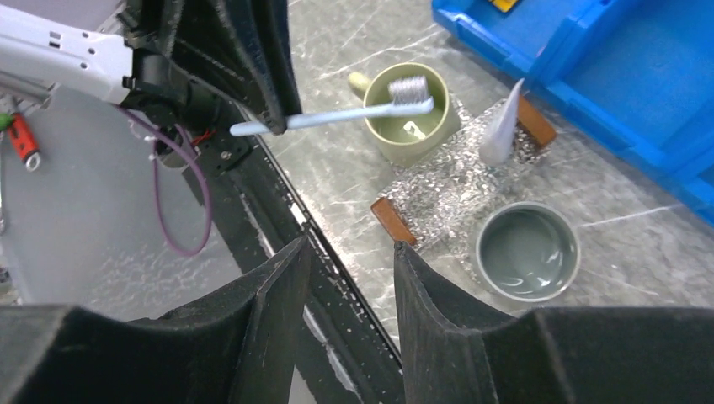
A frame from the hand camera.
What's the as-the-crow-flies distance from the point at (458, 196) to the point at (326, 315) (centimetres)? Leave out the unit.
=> 22.7
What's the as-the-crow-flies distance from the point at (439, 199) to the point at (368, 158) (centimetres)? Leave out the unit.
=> 13.3
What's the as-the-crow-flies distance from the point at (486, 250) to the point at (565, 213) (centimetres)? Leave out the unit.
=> 9.7
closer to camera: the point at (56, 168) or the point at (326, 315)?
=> point at (326, 315)
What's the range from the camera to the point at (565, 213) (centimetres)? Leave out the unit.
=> 40.7
